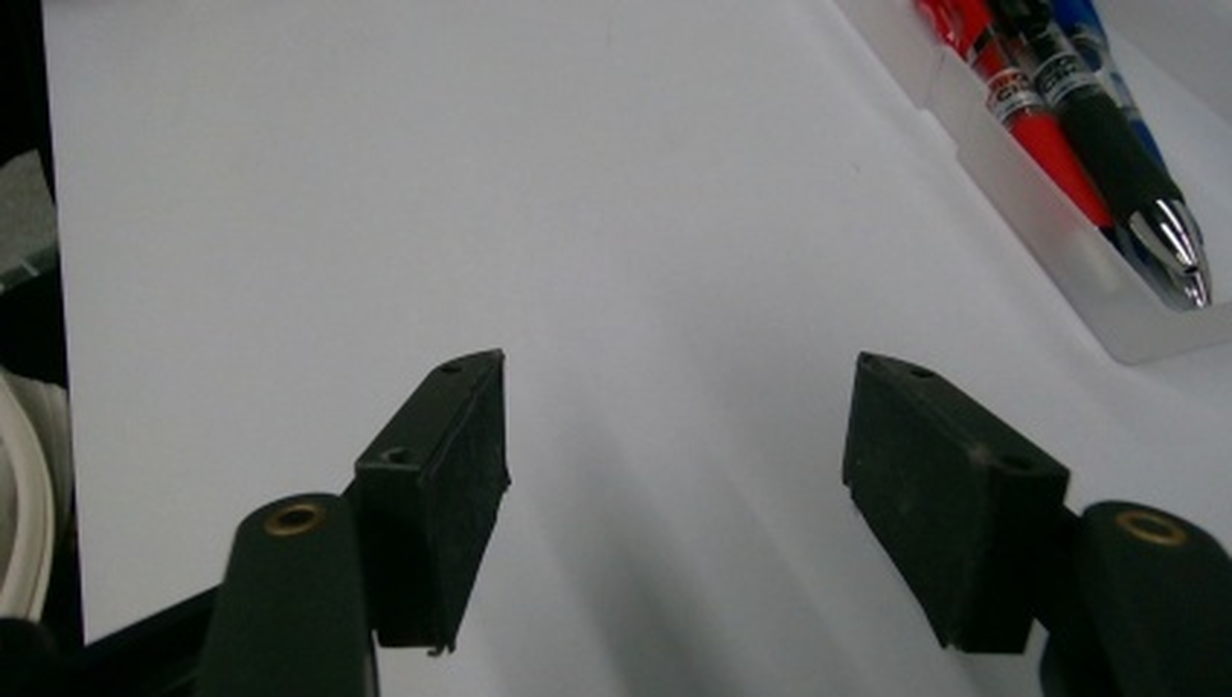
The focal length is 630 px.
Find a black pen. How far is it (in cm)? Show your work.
Location: (1140, 193)
Opposite edges: (1084, 164), (1132, 130)
Size in the image = √((1132 - 1084)² + (164 - 130)²) = 59 px
Real size ≈ 1.4 cm
Distance from the camera = focal length · real size / size in the image = 630 · 1.4 / 59 = 14.9 cm
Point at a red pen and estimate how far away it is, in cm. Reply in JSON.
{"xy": [1032, 135], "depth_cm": 15.8}
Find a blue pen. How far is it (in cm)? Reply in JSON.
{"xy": [1093, 39], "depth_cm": 17.5}
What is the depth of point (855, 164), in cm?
17.8
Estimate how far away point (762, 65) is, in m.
0.206
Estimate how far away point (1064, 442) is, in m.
0.130
